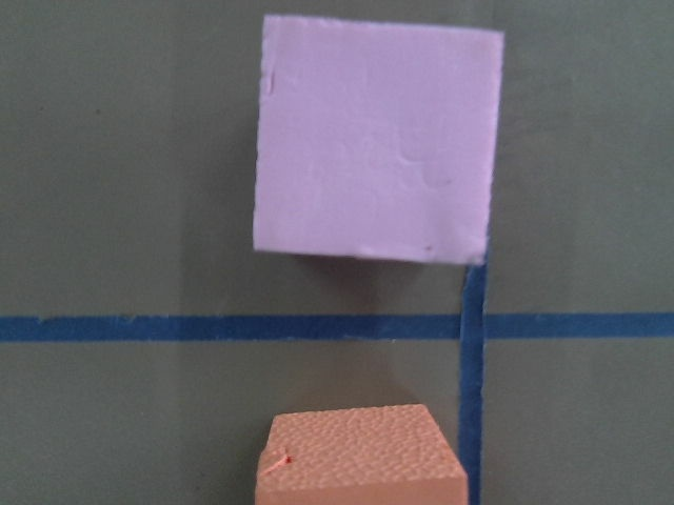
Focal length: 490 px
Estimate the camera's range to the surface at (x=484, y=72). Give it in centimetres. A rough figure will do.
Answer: 13 cm
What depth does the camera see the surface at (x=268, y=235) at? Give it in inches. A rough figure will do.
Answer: 5 in
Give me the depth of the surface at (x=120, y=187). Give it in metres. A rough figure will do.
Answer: 0.18 m
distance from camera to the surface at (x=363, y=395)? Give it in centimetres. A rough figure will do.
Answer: 19 cm
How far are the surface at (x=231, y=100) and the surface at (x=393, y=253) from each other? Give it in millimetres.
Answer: 96 mm
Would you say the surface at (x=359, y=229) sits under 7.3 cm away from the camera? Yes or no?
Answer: no
